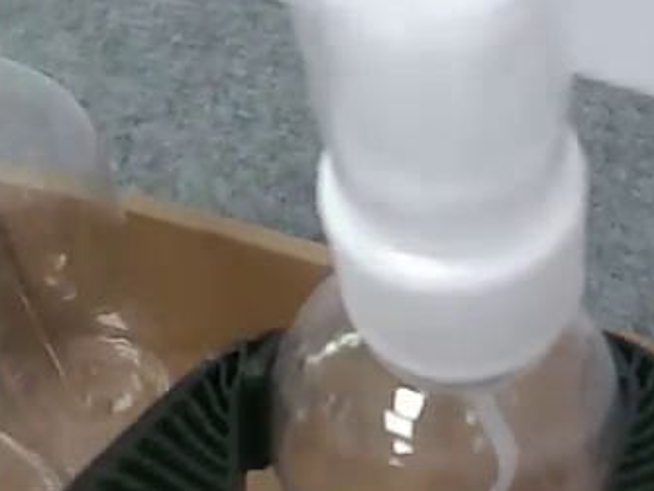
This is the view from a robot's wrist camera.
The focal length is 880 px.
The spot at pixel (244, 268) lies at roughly 19.7 cm from the camera.
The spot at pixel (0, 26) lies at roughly 35.1 cm from the camera.
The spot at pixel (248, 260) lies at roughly 19.6 cm from the camera.
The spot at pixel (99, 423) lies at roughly 22.5 cm from the camera.
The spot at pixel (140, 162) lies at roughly 29.8 cm from the camera.
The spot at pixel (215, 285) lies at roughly 20.5 cm from the camera.
